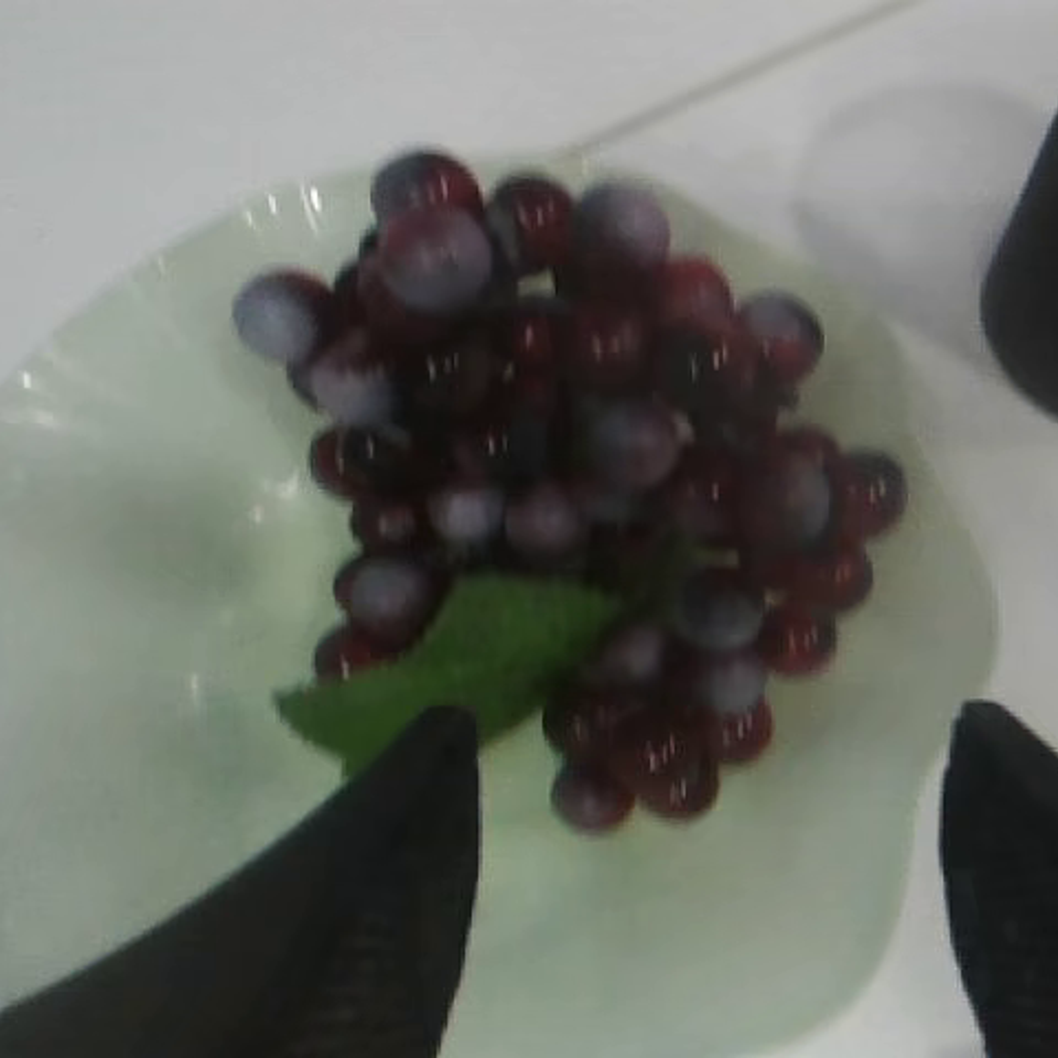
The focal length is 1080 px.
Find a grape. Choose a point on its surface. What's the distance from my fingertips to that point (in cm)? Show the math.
Where the fingertips would meet: pixel (708, 780), depth: about 12.0 cm
Grape: pixel (283, 309), depth: about 19.8 cm
Ahead = object depth - fingertip depth = 19.8 - 12.0 = 7.8 cm
Right of the fingertips: about -7.6 cm
Down from the fingertips: about -6.5 cm
Straight-line distance = sqrt(ahead^2 + right^2 + down^2) = sqrt(7.8^2 + (-7.6)^2 + (-6.5)^2) = 12.7 cm
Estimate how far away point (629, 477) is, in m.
0.209
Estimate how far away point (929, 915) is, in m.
0.240
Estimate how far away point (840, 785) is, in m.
0.250
